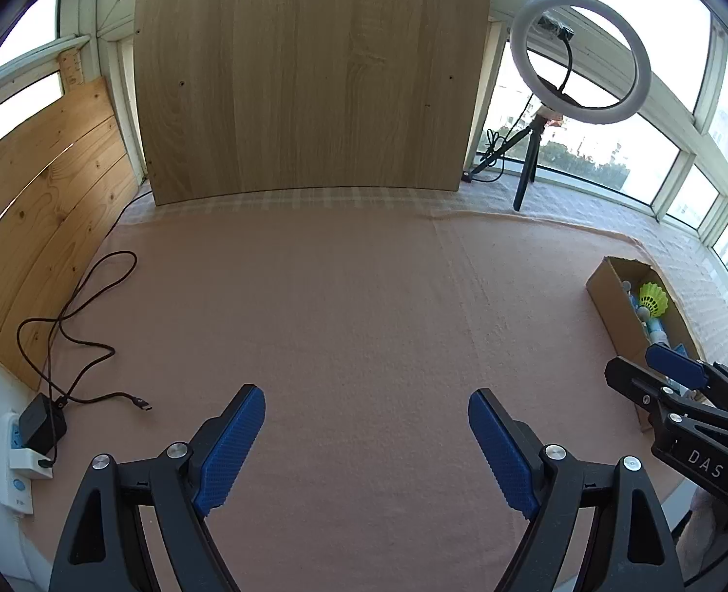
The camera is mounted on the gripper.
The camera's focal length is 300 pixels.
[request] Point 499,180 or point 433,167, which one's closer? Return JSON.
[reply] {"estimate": "point 433,167"}
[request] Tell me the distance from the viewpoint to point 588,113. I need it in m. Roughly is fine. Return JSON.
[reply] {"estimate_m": 0.34}
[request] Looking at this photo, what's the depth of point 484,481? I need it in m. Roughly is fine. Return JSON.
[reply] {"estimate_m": 0.21}
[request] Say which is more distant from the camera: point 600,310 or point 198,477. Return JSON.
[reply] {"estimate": "point 600,310"}
